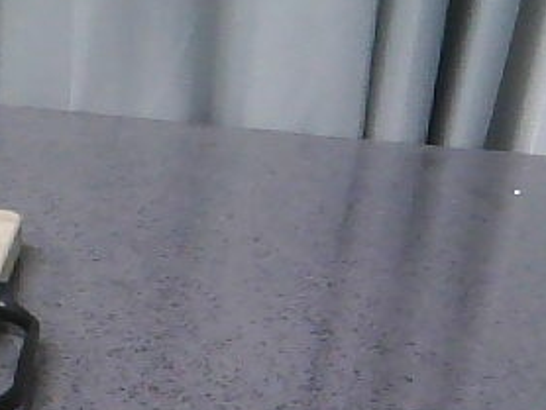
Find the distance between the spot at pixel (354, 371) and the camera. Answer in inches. Close to 14.8 inches.
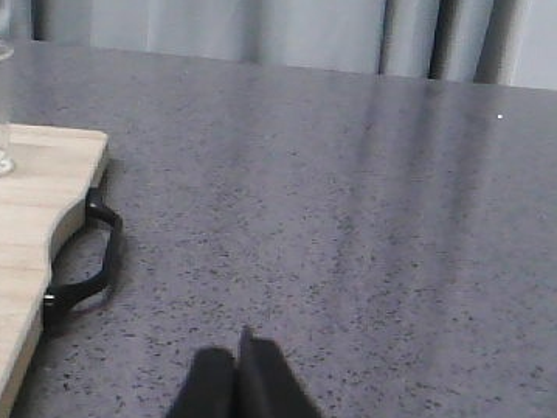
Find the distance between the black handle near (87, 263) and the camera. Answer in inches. Close to 13.4 inches.
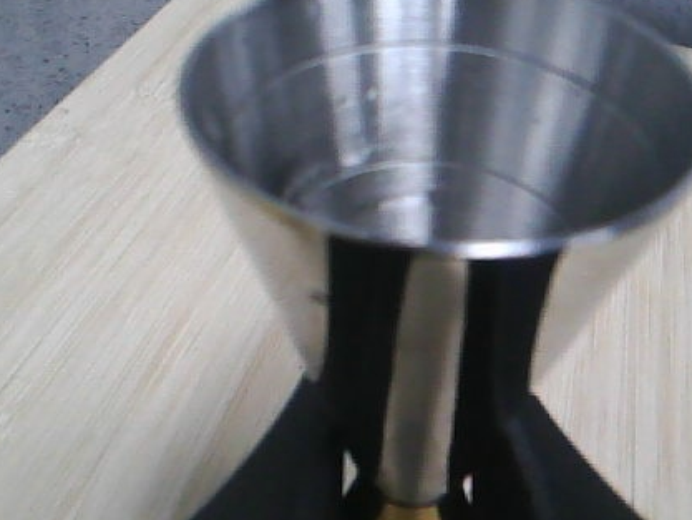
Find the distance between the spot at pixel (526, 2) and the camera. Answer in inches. Close to 3.4 inches.
